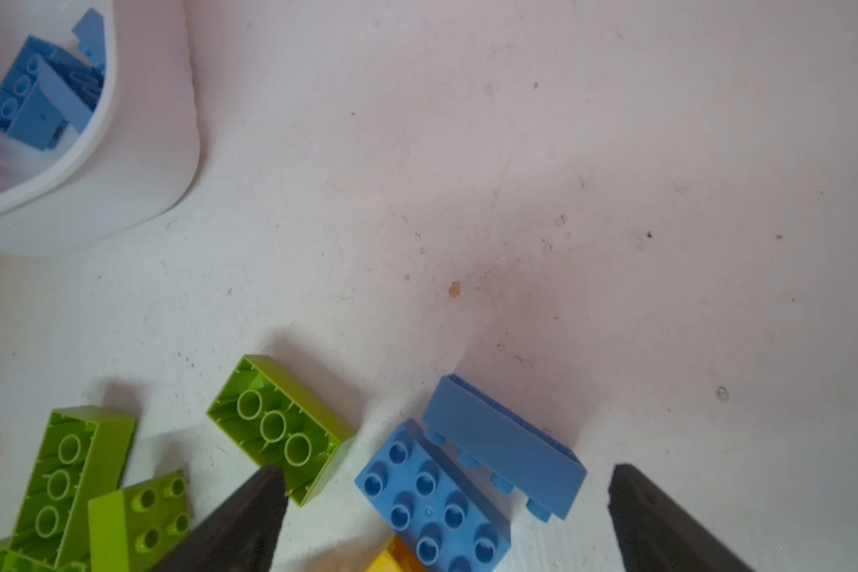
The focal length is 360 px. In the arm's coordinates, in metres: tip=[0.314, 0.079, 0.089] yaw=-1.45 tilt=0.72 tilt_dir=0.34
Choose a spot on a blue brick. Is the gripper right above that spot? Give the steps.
Blue brick: pixel (447, 522)
Spot straight below the gripper: (462, 446)
Offset right in the picture ≈ -0.007 m
Offset up in the picture ≈ -0.028 m
Picture right, in the arm's axes = (cos(yaw), sin(yaw)) = (cos(-1.45), sin(-1.45)) = (0.121, -0.993)
Picture up, in the arm's axes = (-sin(yaw), cos(yaw)) = (0.993, 0.121)
Move = offset right * picture right + offset up * picture up = -0.007 * (0.121, -0.993) + (-0.028) * (0.993, 0.121) = (-0.029, 0.004) m
Target = tip + move = (0.314, 0.079) + (-0.029, 0.004) = (0.285, 0.083) m
Distance to move = sqrt((-0.029)^2 + 0.004^2) = 0.029 m
Lined up (within 0.02 m)? 0.029 >= 0.02, so no
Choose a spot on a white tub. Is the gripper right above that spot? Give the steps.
White tub: pixel (36, 204)
Spot straight below the gripper: (462, 446)
Offset right in the picture ≈ -0.192 m
Offset up in the picture ≈ 0.100 m
Picture right, in the arm's axes = (cos(yaw), sin(yaw)) = (cos(-1.45), sin(-1.45)) = (0.121, -0.993)
Picture up, in the arm's axes = (-sin(yaw), cos(yaw)) = (0.993, 0.121)
Move = offset right * picture right + offset up * picture up = -0.192 * (0.121, -0.993) + 0.100 * (0.993, 0.121) = (0.076, 0.203) m
Target = tip + move = (0.314, 0.079) + (0.076, 0.203) = (0.390, 0.282) m
Distance to move = sqrt(0.076^2 + 0.203^2) = 0.217 m
Lined up (within 0.02 m)? 0.217 >= 0.02, so no
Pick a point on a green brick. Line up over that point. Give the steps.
Green brick: pixel (277, 420)
Spot straight below the gripper: (462, 446)
Offset right in the picture ≈ -0.091 m
Offset up in the picture ≈ 0.007 m
Picture right, in the arm's axes = (cos(yaw), sin(yaw)) = (cos(-1.45), sin(-1.45)) = (0.121, -0.993)
Picture up, in the arm's axes = (-sin(yaw), cos(yaw)) = (0.993, 0.121)
Move = offset right * picture right + offset up * picture up = -0.091 * (0.121, -0.993) + 0.007 * (0.993, 0.121) = (-0.004, 0.091) m
Target = tip + move = (0.314, 0.079) + (-0.004, 0.091) = (0.310, 0.170) m
Distance to move = sqrt((-0.004)^2 + 0.091^2) = 0.091 m
Lined up already (within 0.02 m)? 0.091 >= 0.02, so no
